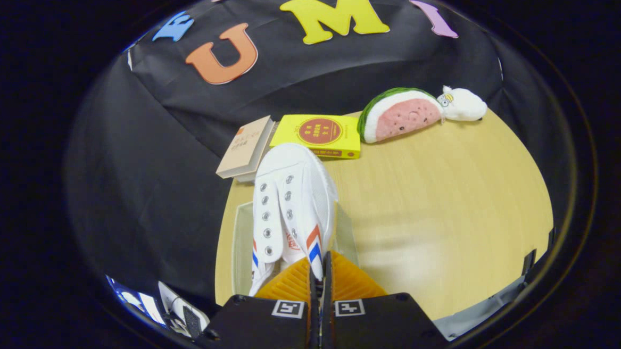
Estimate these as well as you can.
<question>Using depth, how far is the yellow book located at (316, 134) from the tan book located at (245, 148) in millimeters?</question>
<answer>247</answer>
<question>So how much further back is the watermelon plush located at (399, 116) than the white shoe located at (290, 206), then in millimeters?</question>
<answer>273</answer>
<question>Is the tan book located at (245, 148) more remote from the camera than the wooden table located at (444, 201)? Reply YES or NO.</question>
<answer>YES</answer>
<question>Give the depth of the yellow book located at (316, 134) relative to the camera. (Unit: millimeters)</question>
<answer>504</answer>
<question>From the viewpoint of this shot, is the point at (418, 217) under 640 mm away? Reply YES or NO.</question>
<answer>YES</answer>
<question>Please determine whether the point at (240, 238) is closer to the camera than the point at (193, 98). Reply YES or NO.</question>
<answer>YES</answer>
